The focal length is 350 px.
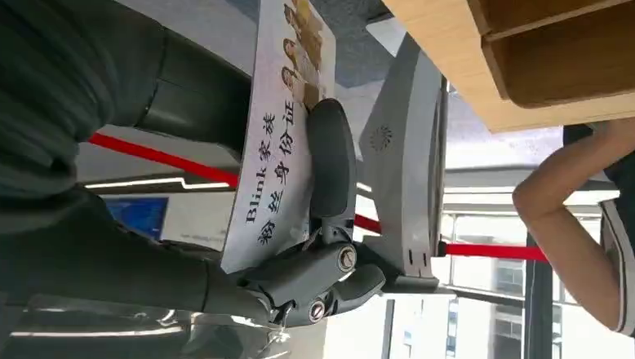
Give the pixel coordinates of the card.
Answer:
(281, 124)

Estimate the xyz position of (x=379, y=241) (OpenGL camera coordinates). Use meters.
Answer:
(0.217, -0.217, -1.226)

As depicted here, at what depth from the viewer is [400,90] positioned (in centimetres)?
134.7

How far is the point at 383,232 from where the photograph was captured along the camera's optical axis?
4.036ft

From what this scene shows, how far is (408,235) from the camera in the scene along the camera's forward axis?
120.8cm

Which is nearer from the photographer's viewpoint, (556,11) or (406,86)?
(556,11)

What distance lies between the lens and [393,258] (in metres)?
1.172

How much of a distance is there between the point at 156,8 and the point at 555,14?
1.956 metres

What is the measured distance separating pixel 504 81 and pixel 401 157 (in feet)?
3.732

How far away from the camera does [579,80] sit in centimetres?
13.0

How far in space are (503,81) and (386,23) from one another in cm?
151.2

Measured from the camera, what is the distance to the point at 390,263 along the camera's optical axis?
116.9 centimetres

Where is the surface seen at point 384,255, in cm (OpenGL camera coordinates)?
(22.7, -26.0, -120.0)

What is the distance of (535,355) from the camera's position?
280.9 cm

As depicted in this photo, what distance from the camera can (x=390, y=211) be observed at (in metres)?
1.232

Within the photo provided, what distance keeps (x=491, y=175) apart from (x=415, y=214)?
2.673 meters
